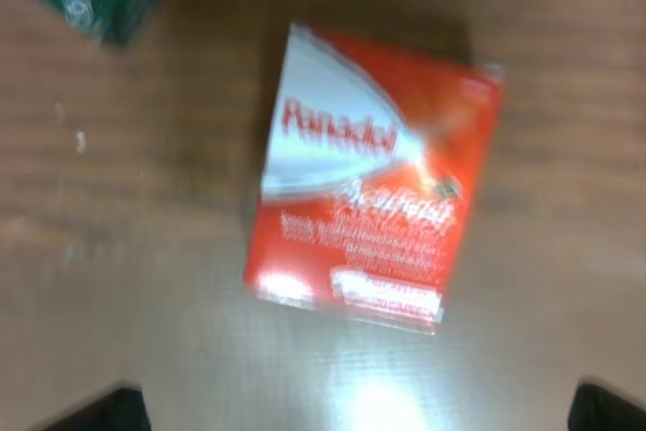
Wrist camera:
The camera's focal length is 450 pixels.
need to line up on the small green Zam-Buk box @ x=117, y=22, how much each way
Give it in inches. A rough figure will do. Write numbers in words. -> three inches to the left and three inches up
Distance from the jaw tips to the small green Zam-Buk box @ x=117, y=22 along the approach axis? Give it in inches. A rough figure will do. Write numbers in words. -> four inches
